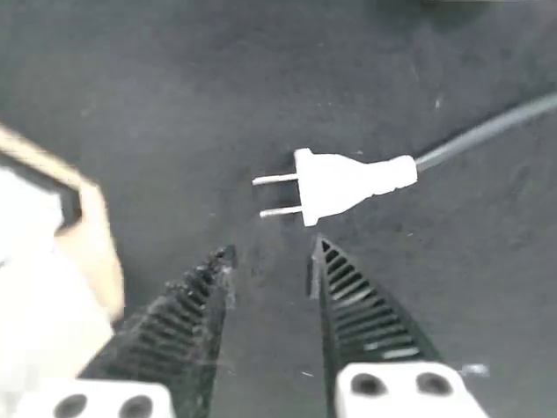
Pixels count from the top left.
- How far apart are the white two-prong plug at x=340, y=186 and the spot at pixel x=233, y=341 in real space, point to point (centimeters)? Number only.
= 8.2
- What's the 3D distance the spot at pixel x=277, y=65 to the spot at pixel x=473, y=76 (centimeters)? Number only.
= 6.2
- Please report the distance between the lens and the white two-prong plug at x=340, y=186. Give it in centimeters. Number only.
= 13.9
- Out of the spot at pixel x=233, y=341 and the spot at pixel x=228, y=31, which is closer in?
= spot at pixel x=228, y=31
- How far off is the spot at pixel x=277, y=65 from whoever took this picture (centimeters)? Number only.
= 12.0
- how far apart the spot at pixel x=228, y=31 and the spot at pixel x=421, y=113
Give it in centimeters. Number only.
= 6.6
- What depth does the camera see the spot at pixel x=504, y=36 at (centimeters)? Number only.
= 12.1
